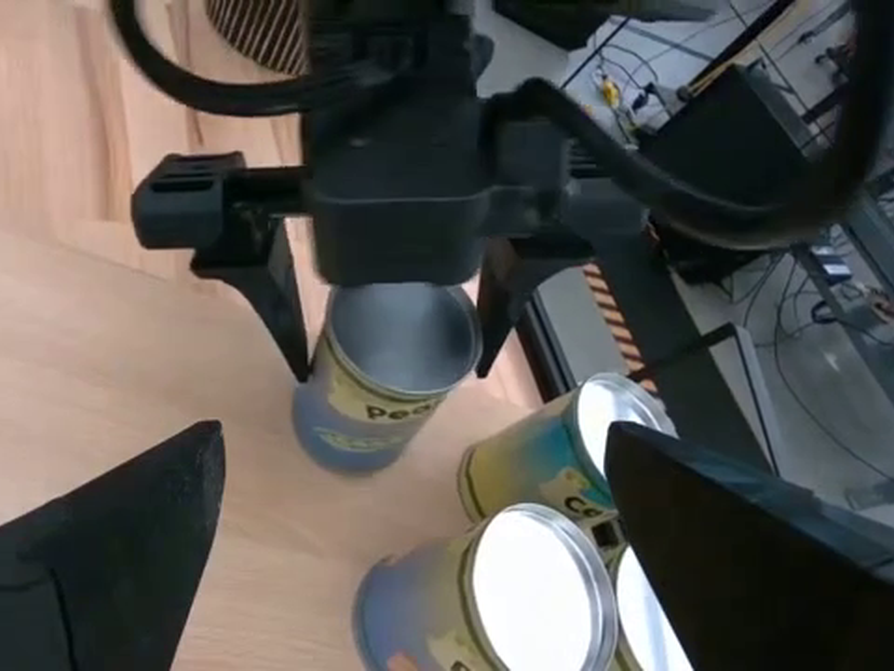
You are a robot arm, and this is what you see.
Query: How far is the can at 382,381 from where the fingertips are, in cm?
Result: 13.2
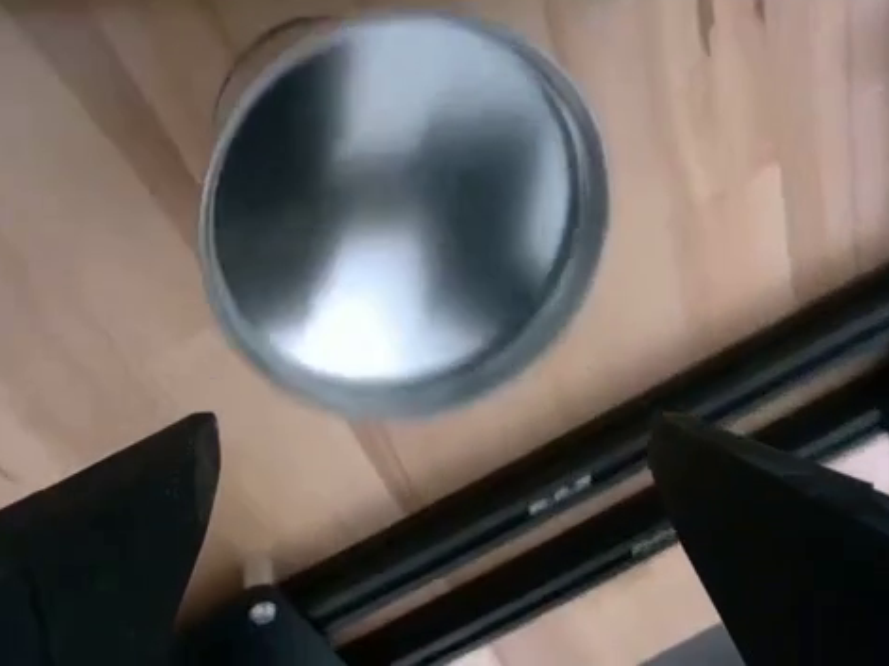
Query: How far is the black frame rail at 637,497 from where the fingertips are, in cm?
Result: 20.3
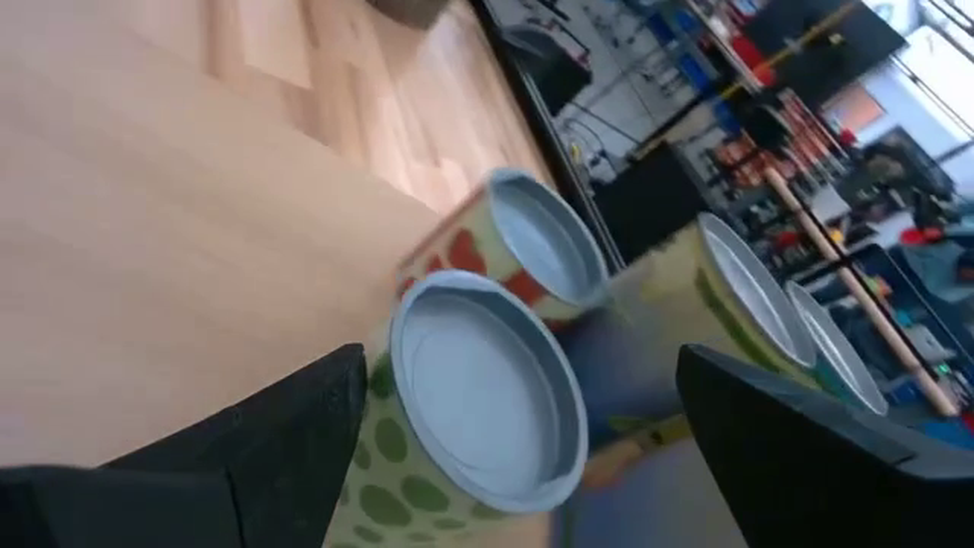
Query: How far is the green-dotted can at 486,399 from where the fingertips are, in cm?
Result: 2.3
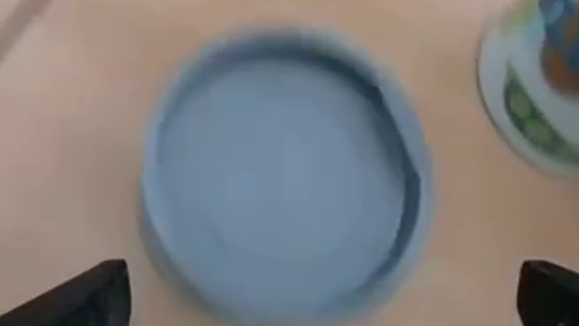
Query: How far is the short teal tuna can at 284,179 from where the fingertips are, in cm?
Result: 3.4
